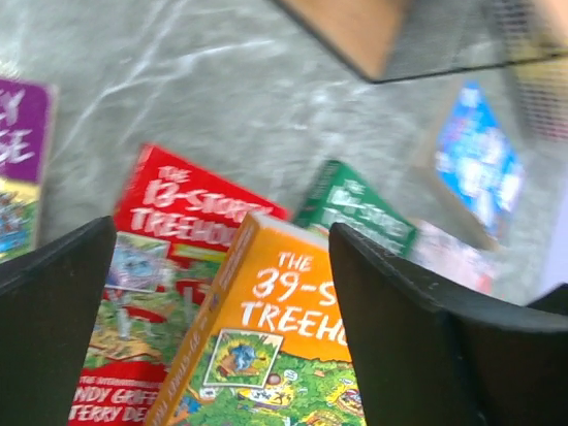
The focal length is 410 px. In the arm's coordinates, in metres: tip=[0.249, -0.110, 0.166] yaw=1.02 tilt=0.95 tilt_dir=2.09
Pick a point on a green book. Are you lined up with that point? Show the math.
Green book: at (342, 198)
Where the gripper would land, going straight down: (102, 189)
Offset right in the picture ≈ 0.208 m
Offset up in the picture ≈ -0.016 m
Picture right, in the arm's axes = (cos(yaw), sin(yaw)) = (cos(1.02), sin(1.02)) = (0.523, 0.852)
Picture up, in the arm's axes = (-sin(yaw), cos(yaw)) = (-0.852, 0.523)
Move = offset right × picture right + offset up × picture up = 0.208 × (0.523, 0.852) + (-0.016) × (-0.852, 0.523) = (0.122, 0.169) m
New position = tip + move = (0.249, -0.110) + (0.122, 0.169) = (0.371, 0.059) m
Distance to move = √(0.122² + 0.169²) = 0.208 m
Lined up (within 0.02 m)? 0.208 ≥ 0.02, so no
